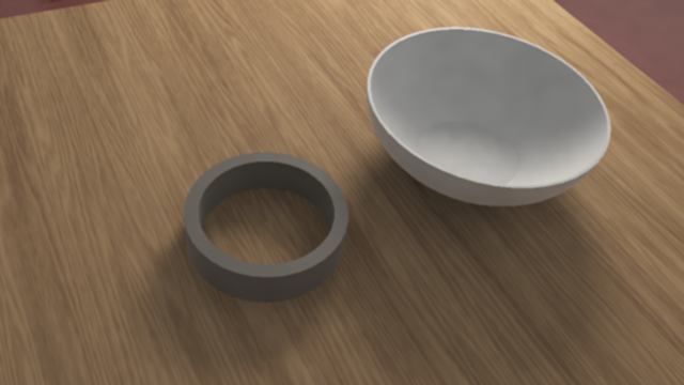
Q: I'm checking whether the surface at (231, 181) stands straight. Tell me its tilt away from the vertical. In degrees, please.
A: about 0 deg
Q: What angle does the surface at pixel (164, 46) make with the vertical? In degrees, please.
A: about 90 deg
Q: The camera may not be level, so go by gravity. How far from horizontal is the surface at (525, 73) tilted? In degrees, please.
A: about 61 deg
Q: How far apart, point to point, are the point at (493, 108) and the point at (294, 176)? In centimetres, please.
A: about 16.3cm
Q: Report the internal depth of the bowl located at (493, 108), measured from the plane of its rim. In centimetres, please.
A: about 5.0cm
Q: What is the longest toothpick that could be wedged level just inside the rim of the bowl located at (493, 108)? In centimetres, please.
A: about 14.9cm
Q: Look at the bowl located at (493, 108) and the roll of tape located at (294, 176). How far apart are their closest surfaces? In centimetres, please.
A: about 3.6cm
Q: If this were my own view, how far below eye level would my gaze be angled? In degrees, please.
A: about 47 deg
